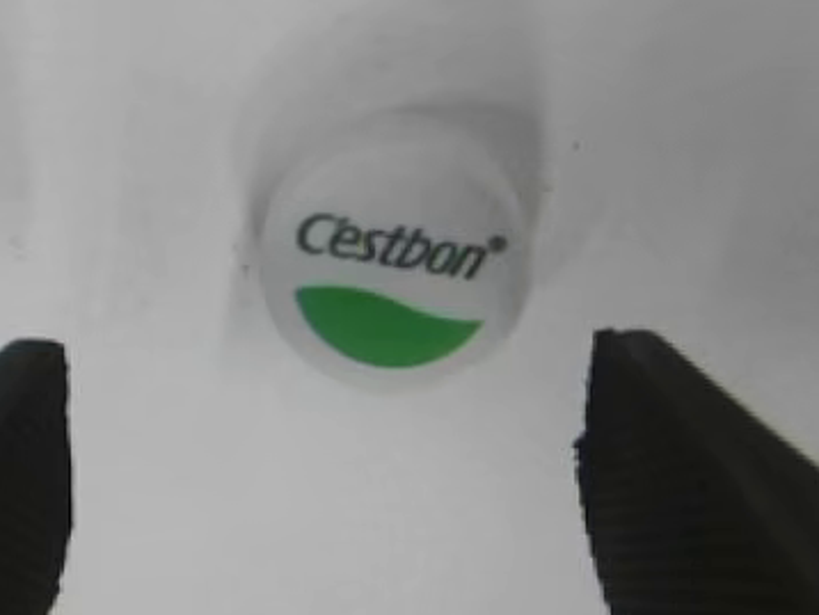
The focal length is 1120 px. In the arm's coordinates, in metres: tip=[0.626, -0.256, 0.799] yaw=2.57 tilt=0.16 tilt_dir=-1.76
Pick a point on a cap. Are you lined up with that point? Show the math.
Cap: at (390, 264)
Going straight down, the gripper lands at: (338, 371)
Gap right in the picture ~ 0.006 m
Gap up in the picture ~ 0.018 m
Picture right, in the arm's axes = (cos(yaw), sin(yaw)) = (cos(2.57), sin(2.57)) = (-0.841, 0.541)
Picture up, in the arm's axes = (-sin(yaw), cos(yaw)) = (-0.541, -0.841)
Move = gap right * picture right + gap up * picture up = 0.006 * (-0.841, 0.541) + 0.018 * (-0.541, -0.841) = (-0.015, -0.012) m
Goal = tip + move = (0.626, -0.256) + (-0.015, -0.012) = (0.611, -0.268) m
Distance to move = sqrt((-0.015)**2 + (-0.012)**2) = 0.019 m
Lined up (within 0.02 m)? 0.019 < 0.02, so yes
